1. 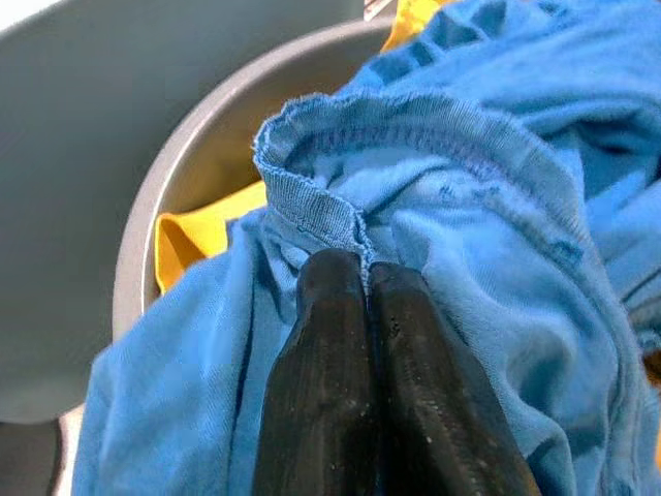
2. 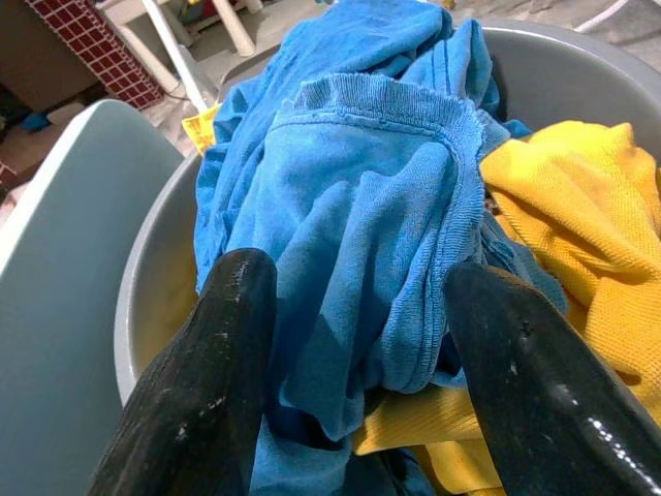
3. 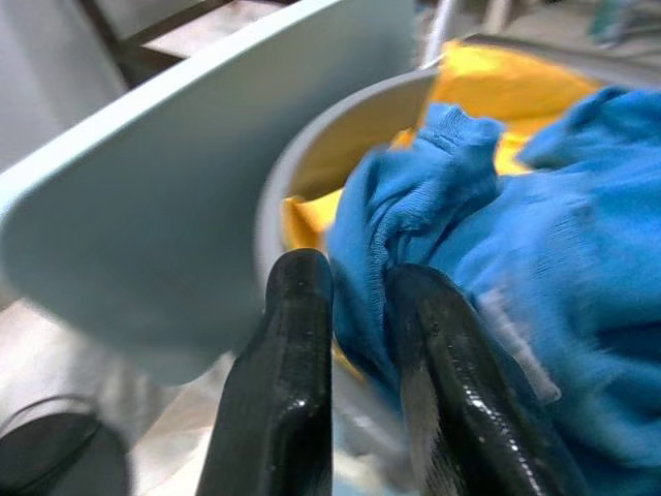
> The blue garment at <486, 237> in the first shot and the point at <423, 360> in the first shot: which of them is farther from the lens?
The blue garment at <486, 237> in the first shot.
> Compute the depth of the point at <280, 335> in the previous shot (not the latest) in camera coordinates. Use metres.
0.109 meters.
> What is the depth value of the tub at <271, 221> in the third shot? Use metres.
0.242 meters.
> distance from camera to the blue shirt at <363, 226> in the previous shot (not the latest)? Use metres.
0.114 meters.
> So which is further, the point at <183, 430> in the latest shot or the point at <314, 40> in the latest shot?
The point at <183, 430> in the latest shot.
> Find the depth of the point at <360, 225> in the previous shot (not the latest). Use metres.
0.114 meters.
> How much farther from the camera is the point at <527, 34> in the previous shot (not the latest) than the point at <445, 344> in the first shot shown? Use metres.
0.194 meters.
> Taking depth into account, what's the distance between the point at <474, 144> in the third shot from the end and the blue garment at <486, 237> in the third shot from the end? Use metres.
0.028 meters.
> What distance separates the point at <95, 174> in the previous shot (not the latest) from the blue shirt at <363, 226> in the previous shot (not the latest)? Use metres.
0.294 meters.
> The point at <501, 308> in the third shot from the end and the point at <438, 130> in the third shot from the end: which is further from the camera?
The point at <438, 130> in the third shot from the end.
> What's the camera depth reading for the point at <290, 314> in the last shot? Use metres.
0.069 meters.
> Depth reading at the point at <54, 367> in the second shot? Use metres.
0.254 meters.
